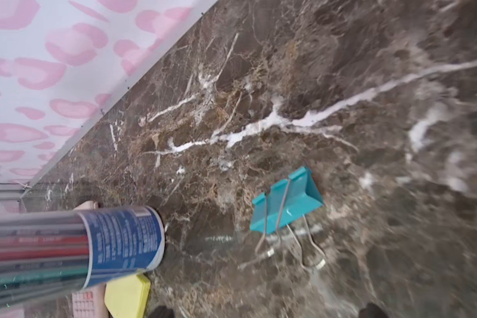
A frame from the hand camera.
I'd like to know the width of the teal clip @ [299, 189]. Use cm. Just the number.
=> 2.9
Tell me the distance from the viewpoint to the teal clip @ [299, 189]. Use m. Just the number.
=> 0.164
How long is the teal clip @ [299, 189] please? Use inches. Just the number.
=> 2.0
